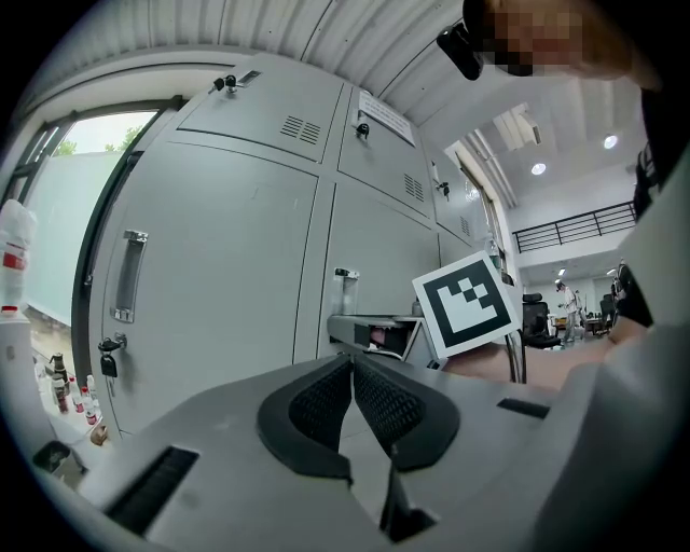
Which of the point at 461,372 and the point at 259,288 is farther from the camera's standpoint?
the point at 259,288

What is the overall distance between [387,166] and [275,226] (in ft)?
0.96

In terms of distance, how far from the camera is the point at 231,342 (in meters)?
0.15

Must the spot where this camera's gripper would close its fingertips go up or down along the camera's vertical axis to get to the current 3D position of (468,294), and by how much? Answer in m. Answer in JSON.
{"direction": "up", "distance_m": 0.040}

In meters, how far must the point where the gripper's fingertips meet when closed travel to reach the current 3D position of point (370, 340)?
0.05

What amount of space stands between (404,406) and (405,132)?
0.66 m

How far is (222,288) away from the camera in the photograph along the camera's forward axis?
158mm

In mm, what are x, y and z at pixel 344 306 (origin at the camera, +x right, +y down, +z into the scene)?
(-4, 44, 229)

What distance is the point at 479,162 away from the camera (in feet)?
10.26

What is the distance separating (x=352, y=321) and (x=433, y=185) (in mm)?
486

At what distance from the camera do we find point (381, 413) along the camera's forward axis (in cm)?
7.5

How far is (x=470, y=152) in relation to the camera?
9.586 feet

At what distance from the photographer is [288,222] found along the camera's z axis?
0.675 ft

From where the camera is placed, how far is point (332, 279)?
0.23 meters

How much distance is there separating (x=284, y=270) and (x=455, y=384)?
19.7cm

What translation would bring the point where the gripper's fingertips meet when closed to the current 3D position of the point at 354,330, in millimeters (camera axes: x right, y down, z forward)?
(-1, 4, 55)

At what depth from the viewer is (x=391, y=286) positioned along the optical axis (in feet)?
0.91

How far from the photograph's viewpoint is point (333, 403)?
8.4cm

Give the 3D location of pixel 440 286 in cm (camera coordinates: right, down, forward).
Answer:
(7.0, 0.8, 11.2)

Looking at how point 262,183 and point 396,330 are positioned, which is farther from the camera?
point 262,183

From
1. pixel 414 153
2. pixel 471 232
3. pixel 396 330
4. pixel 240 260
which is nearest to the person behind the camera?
pixel 396 330

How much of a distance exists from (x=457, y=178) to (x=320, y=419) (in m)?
0.86

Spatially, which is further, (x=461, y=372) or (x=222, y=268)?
(x=222, y=268)

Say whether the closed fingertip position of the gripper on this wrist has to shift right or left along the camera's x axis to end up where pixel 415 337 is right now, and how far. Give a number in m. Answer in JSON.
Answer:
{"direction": "right", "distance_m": 0.043}

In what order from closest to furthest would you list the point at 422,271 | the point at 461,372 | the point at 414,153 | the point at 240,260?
the point at 461,372
the point at 240,260
the point at 422,271
the point at 414,153

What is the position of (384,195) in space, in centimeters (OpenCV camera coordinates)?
(7.5, -16.1, 30.3)

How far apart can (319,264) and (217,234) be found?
0.14 meters
